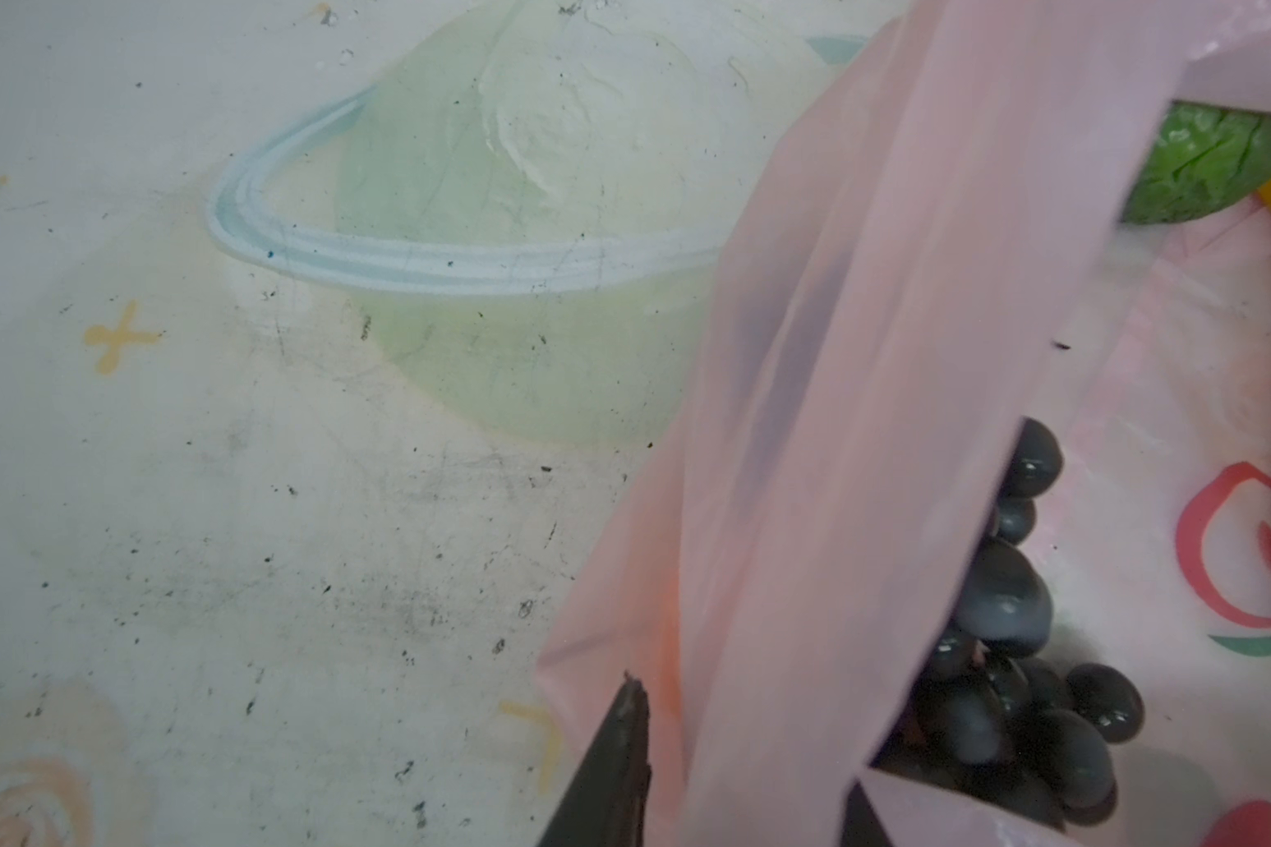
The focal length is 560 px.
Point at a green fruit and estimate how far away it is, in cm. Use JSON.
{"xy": [1220, 152], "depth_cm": 16.3}
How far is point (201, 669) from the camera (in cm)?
15.5
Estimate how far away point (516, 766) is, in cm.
15.0
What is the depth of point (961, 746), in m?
0.120
